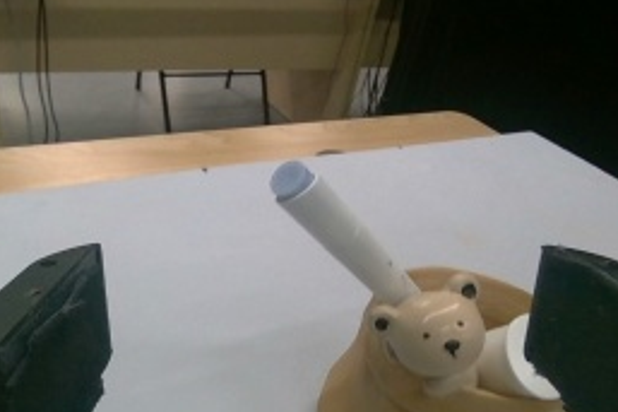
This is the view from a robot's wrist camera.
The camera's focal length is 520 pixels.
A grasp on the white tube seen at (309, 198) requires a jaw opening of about 11 mm.
